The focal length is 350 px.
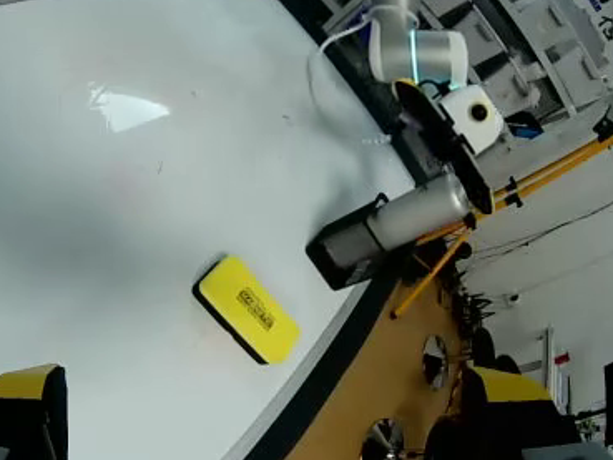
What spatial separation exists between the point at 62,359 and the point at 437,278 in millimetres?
2620

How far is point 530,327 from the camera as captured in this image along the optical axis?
2534 mm

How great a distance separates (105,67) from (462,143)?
440 mm

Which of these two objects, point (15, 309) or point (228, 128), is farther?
point (228, 128)

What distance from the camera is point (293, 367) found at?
0.359m

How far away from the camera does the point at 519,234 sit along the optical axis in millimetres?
2288

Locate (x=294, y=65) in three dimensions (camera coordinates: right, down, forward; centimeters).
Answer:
(-1.6, -31.1, 61.3)

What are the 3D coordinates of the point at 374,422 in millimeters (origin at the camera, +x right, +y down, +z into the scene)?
(359, 945, 1523)

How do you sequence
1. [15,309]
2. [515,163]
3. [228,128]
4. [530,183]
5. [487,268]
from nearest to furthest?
[15,309] < [228,128] < [530,183] < [515,163] < [487,268]

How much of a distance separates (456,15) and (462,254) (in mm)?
1511

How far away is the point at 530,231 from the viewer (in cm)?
222.4

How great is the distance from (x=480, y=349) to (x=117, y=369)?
80.41 inches

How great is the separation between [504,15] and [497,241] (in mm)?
1626

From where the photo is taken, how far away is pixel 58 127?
10.41 inches

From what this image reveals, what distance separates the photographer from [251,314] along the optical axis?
0.317 metres

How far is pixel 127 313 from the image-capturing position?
0.260m

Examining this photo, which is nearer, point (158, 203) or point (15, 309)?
point (15, 309)

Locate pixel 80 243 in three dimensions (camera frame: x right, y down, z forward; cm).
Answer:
(-18.8, 1.2, 25.0)

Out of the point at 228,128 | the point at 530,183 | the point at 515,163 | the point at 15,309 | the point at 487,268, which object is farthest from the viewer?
the point at 487,268

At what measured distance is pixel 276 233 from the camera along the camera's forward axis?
416mm

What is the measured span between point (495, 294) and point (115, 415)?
297.9 centimetres

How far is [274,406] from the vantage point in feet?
1.066

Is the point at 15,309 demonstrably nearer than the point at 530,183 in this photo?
Yes
